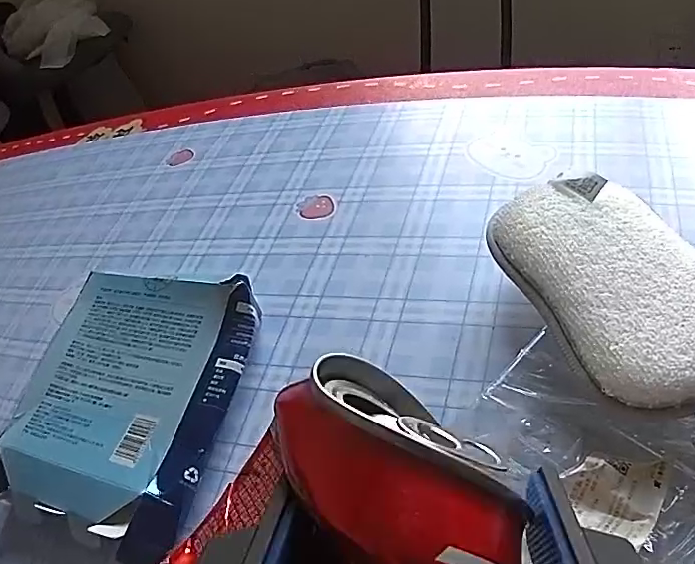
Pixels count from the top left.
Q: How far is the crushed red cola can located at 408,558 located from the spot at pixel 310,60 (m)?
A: approx. 1.381 m
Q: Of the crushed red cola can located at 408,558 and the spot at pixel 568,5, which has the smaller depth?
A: the crushed red cola can located at 408,558
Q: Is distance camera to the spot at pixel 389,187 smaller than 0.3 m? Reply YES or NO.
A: NO
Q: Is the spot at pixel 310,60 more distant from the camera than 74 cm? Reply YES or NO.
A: YES
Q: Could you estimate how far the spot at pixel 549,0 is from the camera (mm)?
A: approx. 1163 mm
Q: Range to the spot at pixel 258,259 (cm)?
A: approx. 40.4 cm
